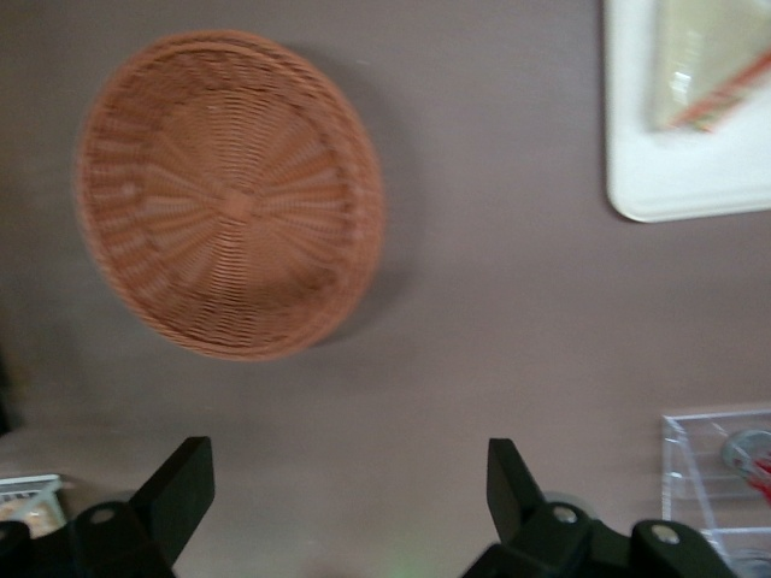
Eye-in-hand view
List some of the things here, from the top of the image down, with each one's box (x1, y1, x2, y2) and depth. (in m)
white tray: [605, 0, 771, 222], 0.415 m
packaged sandwich: [653, 0, 771, 131], 0.384 m
brown wicker basket: [77, 31, 384, 360], 0.459 m
clear plastic box: [663, 409, 771, 578], 0.493 m

